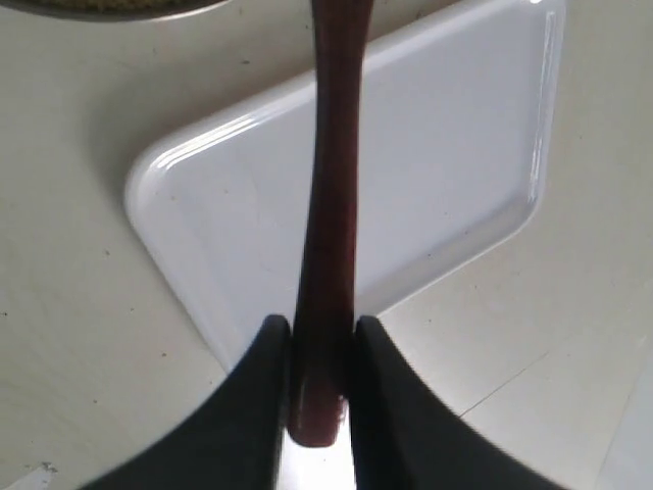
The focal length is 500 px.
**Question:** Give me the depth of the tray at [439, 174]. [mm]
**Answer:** approx. 327 mm

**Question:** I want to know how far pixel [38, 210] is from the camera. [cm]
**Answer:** approx. 21.5 cm

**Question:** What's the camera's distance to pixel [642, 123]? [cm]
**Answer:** approx. 41.7 cm

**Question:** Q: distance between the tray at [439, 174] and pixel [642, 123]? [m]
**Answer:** approx. 0.212 m

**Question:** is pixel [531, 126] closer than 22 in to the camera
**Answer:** yes

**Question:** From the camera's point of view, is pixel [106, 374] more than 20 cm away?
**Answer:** yes

